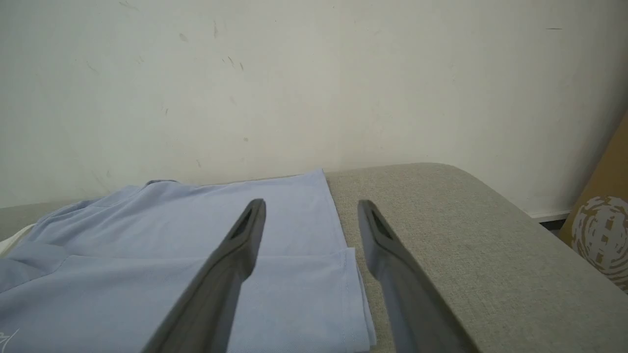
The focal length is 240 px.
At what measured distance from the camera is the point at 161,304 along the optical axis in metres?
0.23

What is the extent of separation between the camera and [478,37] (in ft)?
1.55

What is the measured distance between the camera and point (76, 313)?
0.731ft

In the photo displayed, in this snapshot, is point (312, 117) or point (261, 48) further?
point (312, 117)

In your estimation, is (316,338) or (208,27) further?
(208,27)

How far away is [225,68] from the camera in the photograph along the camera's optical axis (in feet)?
1.56

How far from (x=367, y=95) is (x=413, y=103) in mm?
107

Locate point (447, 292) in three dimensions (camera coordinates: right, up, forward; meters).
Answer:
(0.125, -0.109, 0.221)

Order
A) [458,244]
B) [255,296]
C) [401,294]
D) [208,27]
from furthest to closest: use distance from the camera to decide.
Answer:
[208,27] > [458,244] > [255,296] > [401,294]

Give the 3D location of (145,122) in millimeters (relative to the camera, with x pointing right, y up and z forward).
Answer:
(-365, 115, 522)

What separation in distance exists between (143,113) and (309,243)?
47.5 cm

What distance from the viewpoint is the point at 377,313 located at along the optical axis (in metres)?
0.21

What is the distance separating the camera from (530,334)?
187 mm

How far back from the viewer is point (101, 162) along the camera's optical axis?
1.845 ft

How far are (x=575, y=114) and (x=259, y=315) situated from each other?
826 mm

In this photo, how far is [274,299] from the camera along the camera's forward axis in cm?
22.5

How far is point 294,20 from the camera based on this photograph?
443mm

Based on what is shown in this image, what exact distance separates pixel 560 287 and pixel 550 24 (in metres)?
0.54

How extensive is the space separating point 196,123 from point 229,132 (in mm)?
71

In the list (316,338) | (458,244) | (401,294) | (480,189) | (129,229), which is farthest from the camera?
(480,189)

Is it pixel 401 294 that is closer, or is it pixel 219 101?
pixel 401 294

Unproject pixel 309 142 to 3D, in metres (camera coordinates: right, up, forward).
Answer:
(-0.007, 0.076, 0.568)

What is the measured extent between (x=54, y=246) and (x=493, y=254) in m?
0.55
